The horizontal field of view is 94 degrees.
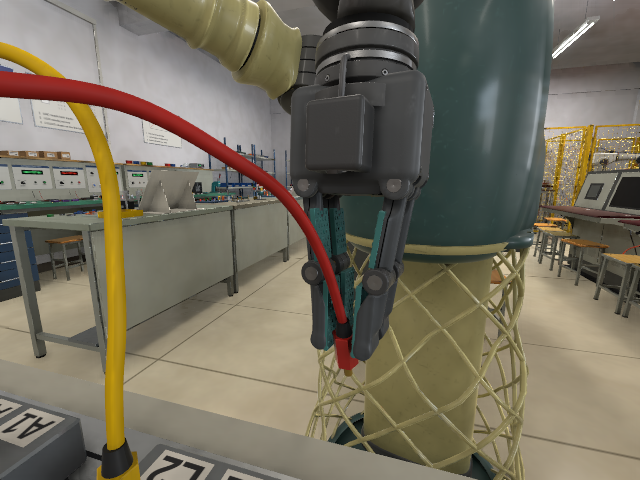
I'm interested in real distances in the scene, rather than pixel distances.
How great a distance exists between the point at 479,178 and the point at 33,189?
13.620 feet

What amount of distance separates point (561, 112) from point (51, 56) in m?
8.96

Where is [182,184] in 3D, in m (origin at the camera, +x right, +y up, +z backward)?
(-0.965, 0.389, -2.097)

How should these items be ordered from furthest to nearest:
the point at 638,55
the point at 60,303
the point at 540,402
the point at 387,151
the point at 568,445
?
the point at 638,55 > the point at 60,303 > the point at 540,402 > the point at 568,445 > the point at 387,151

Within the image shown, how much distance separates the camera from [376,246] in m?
0.17

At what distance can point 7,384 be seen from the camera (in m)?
0.29

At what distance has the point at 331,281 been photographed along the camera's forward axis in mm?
172

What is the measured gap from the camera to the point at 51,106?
3.35m

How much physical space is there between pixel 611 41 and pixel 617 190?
171.10 inches

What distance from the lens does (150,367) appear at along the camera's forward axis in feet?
5.35

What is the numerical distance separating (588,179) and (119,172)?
5743 millimetres

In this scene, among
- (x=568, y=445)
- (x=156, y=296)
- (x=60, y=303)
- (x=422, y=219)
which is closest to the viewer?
(x=422, y=219)

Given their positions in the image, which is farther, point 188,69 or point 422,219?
point 188,69

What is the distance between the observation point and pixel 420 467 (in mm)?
205

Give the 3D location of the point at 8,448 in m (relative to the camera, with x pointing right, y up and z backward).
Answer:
(-0.175, -0.117, -0.168)

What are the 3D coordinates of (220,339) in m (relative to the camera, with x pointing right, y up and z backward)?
(-0.640, -0.640, -1.921)

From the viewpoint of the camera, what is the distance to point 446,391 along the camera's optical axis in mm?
735

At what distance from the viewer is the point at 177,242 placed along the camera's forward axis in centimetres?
195.9

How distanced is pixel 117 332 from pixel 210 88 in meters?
6.89

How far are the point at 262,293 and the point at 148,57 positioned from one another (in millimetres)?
4258

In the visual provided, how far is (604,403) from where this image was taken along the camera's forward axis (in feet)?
4.49

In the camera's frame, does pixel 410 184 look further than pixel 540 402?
No

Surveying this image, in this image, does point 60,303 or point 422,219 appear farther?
point 60,303
